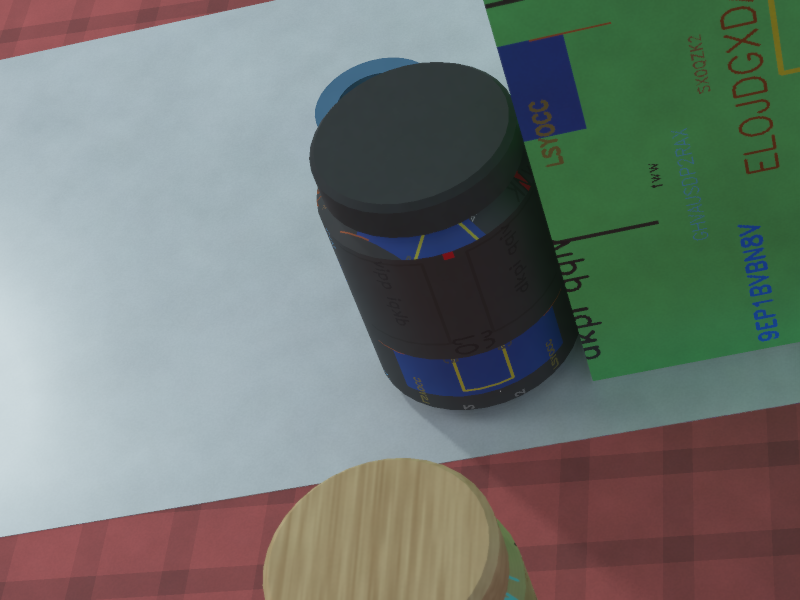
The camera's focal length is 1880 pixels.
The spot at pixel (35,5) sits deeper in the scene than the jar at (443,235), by 291 mm.
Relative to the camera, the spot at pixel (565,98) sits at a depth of 543 mm.
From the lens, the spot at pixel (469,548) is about 436 mm away.
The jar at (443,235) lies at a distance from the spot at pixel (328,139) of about 51 mm.
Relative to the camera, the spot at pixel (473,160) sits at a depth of 574 mm.
